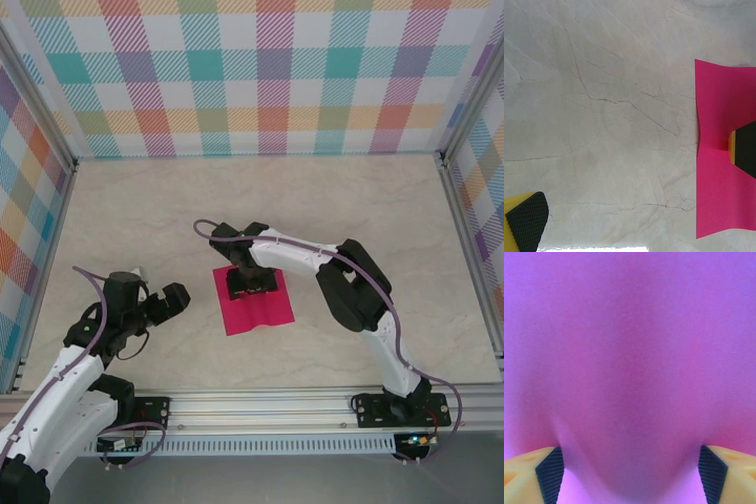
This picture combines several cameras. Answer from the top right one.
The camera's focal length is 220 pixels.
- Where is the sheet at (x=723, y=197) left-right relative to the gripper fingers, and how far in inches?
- right 3.3 in
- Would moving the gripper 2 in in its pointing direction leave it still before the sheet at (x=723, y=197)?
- yes
